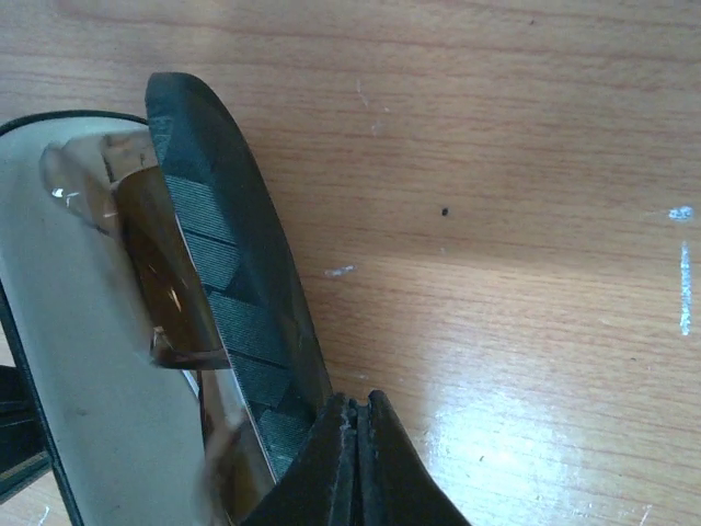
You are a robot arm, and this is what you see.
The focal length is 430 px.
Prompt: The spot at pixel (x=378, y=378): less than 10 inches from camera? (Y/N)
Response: Y

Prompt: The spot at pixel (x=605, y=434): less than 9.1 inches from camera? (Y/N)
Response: Y

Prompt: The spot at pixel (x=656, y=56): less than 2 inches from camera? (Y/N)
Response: N

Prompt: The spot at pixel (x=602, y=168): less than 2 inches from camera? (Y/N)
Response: N

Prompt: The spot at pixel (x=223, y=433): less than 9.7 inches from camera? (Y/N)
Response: Y

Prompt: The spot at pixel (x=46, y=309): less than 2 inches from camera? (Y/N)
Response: N

